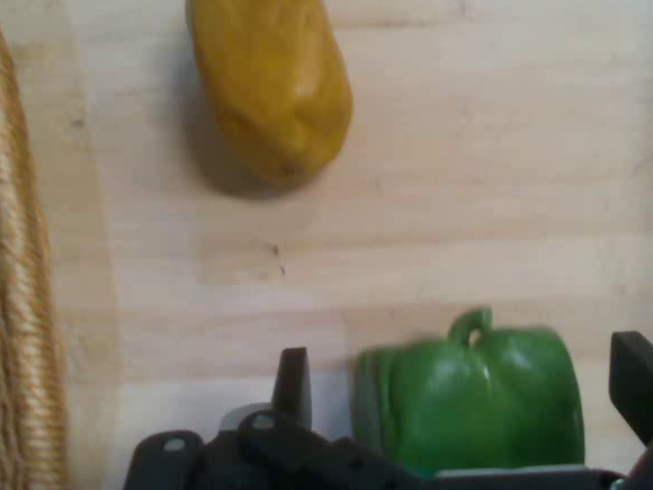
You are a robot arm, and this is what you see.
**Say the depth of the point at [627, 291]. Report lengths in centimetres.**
27.0 cm, roughly.

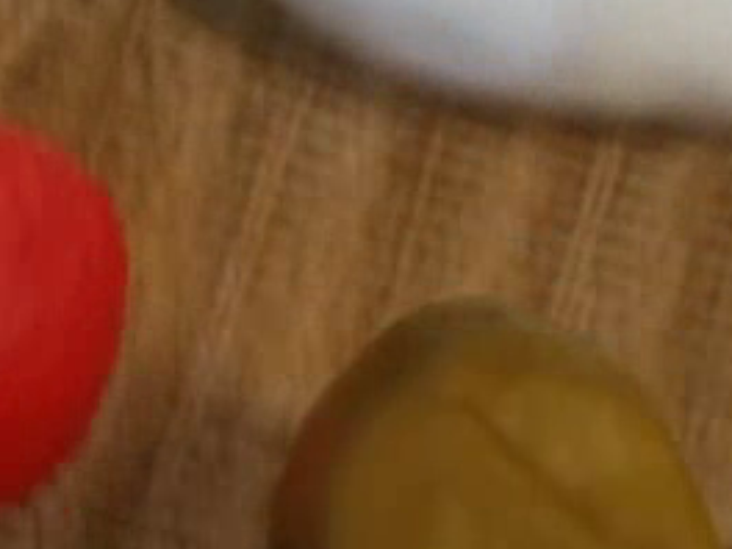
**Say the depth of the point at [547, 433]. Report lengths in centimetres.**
17.2 cm, roughly.

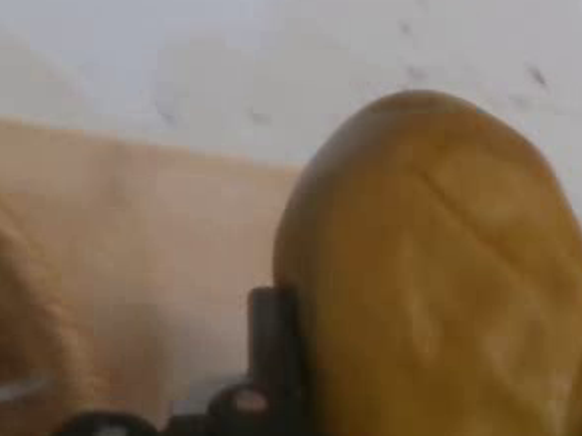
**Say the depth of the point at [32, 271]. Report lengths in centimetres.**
28.2 cm, roughly.

